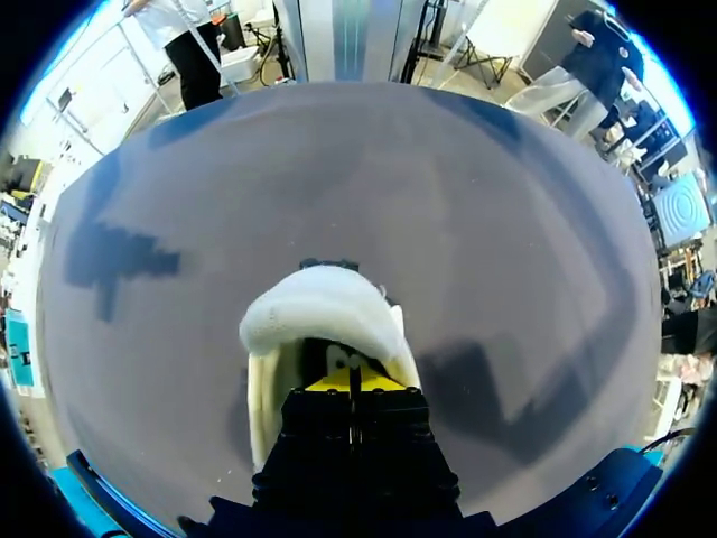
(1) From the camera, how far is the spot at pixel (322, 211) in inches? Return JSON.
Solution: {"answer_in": 7.4}
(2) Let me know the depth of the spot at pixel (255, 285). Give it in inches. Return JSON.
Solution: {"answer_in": 6.9}
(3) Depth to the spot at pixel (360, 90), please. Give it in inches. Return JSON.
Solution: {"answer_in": 9.0}
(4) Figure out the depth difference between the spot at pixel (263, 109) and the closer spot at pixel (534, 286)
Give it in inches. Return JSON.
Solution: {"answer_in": 1.5}
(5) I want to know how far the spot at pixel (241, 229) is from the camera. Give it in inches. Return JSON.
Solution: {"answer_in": 7.3}
